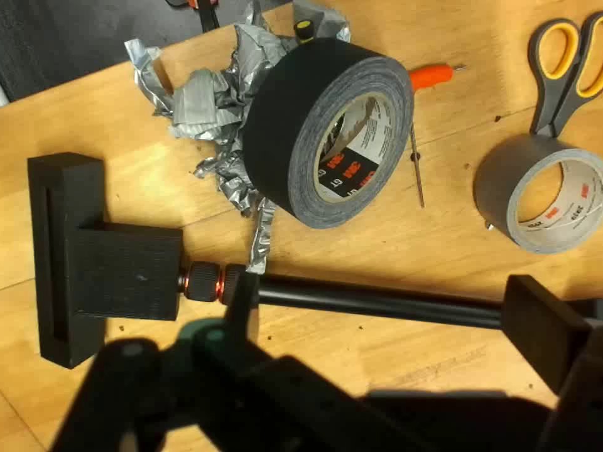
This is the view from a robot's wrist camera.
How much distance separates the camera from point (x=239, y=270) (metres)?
About 0.390 m from the camera.
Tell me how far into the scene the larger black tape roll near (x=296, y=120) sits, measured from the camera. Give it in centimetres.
27.7 cm or so.
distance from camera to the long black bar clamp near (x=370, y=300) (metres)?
0.410 m.
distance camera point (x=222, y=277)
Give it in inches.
Estimated at 15.3 in.
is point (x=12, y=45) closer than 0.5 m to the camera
No
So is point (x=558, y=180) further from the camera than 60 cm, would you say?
No
